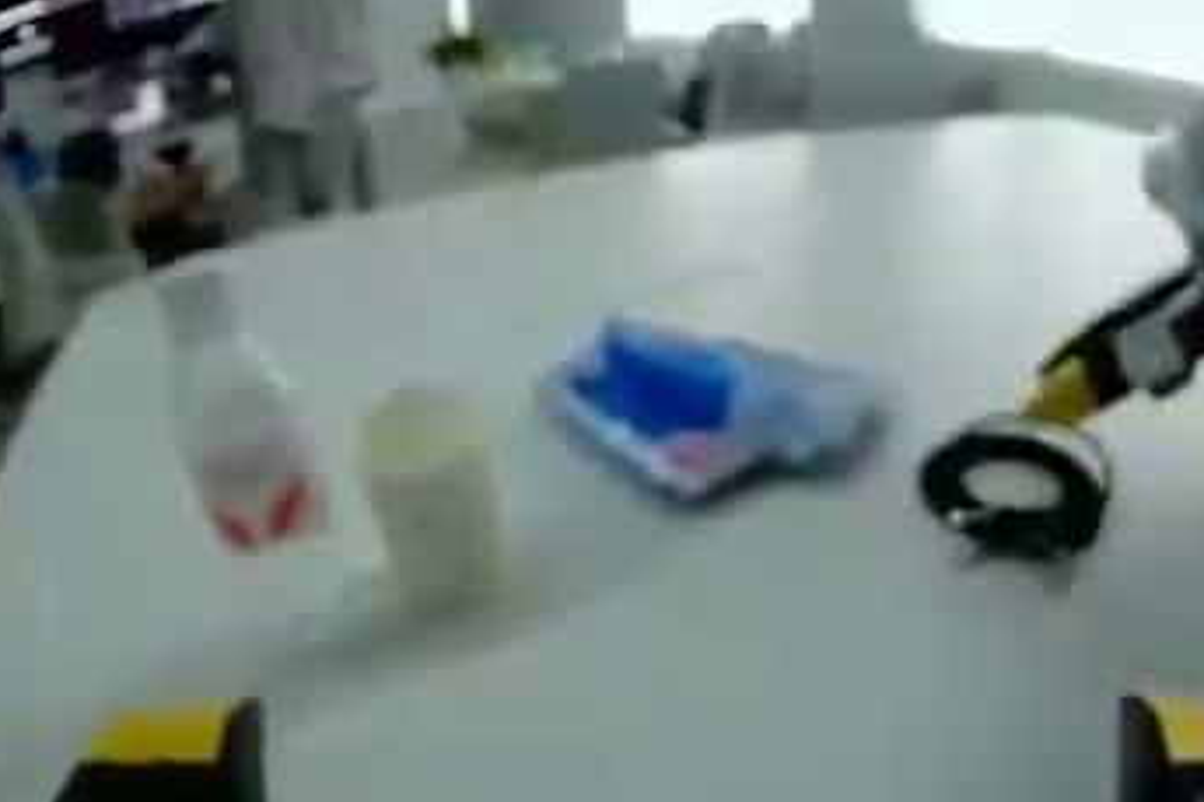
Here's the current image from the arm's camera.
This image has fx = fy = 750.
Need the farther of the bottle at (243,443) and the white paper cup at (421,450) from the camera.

The white paper cup.

